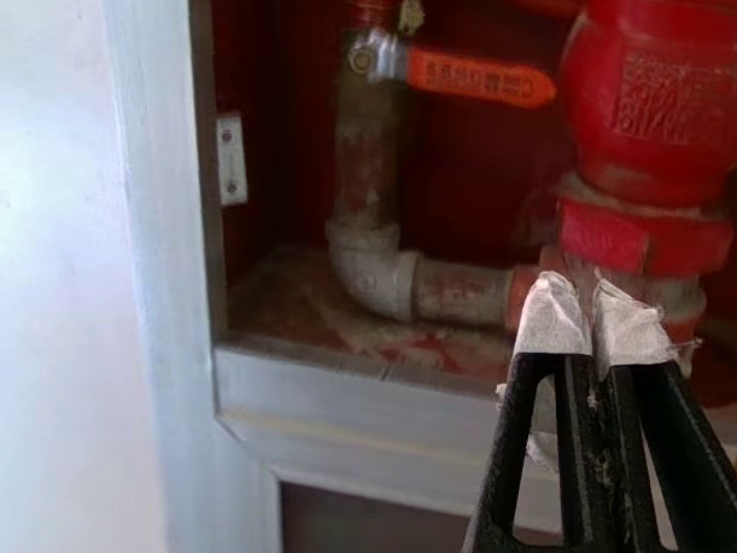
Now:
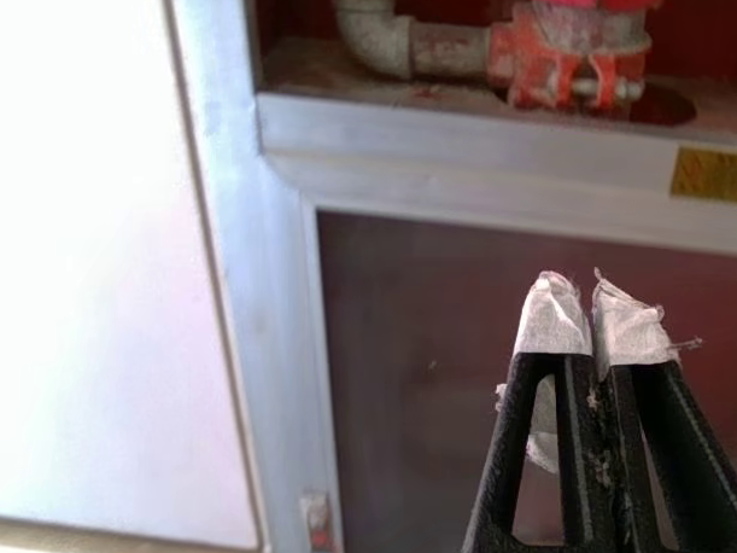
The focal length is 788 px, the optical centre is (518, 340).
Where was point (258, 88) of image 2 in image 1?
[218, 341]
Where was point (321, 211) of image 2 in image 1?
[286, 485]
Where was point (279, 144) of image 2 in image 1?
[239, 407]
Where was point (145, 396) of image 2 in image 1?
out of view
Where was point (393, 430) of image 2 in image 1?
out of view
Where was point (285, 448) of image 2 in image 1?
out of view
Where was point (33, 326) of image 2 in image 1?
out of view
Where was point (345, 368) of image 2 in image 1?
out of view
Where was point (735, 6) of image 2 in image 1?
out of view
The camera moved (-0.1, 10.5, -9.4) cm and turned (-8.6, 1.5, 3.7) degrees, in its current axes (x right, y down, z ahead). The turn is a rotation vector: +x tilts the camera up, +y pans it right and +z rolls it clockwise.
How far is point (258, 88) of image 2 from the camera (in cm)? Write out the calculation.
Same point in image 1: (218, 341)
Lens distortion: small
With the camera's turn undone = (218, 341) rotated by (8.6, -1.5, -3.7) degrees = (188, 242)
Shift in y = 242 - 88 = 154 px
Pixels from centre = 242 - 340 = -98 px
Depth = (focal length * move down - pixels from centre * move ahead) / shift = (788 * 10.5 - (-98) * (-9.4)) / 154 = (8274 - 921.2) / 154 = 7352.8 / 154 = 47.7 cm
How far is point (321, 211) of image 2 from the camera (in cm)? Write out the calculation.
Same point in image 1: (286, 485)
Lens distortion: small
With the camera's turn undone = (286, 485) rotated by (8.6, -1.5, -3.7) degrees = (274, 381)
Shift in y = 381 - 211 = 170 px
Pixels from centre = 381 - 340 = 41 px
Depth = (focal length * move down - pixels from centre * move ahead) / shift = (788 * 10.5 - 41 * (-9.4)) / 170 = (8274 - (-385.4)) / 170 = 8659.4 / 170 = 50.9 cm
